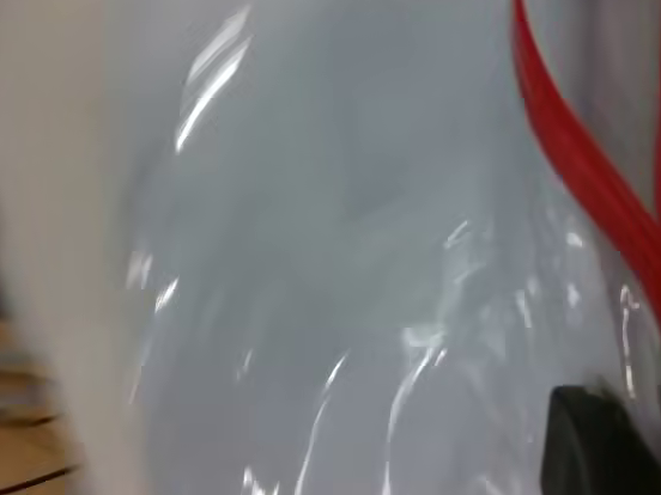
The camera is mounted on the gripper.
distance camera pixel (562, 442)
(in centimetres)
11.2

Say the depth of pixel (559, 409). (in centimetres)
11.6

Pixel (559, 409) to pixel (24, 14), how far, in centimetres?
33.4

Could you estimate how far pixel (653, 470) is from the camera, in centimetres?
9.4

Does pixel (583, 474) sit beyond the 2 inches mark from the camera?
yes

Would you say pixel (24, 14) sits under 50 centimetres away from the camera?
yes

